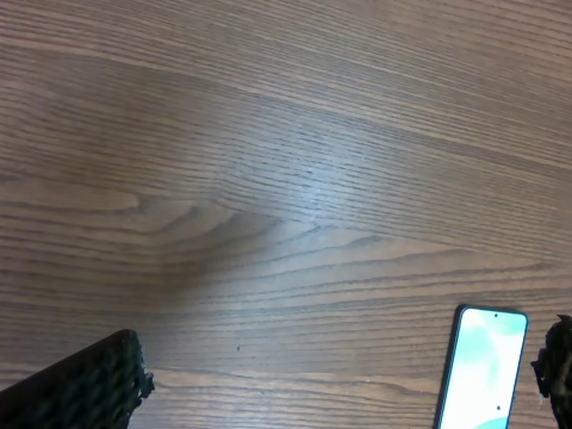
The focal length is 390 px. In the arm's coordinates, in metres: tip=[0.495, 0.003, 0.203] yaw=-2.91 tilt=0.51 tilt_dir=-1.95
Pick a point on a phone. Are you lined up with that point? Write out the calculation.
Phone: at (489, 333)
Going straight down, the gripper lands at: (247, 248)
Gap right in the image ~ 0.216 m
Gap up in the image ~ -0.084 m
Image right, in the arm's axes = (cos(yaw), sin(yaw)) = (cos(-2.91), sin(-2.91)) = (-0.973, -0.230)
Image up, in the arm's axes = (-sin(yaw), cos(yaw)) = (0.230, -0.973)
Move = gap right * image right + gap up * image up = 0.216 * (-0.973, -0.230) + (-0.084) * (0.230, -0.973) = (-0.229, 0.032) m
Goal = tip + move = (0.495, 0.003) + (-0.229, 0.032) = (0.266, 0.035) m
Length of the move = sqrt((-0.229)**2 + 0.032**2) = 0.231 m
Lined up (within 0.02 m)? 0.231 >= 0.02, so no
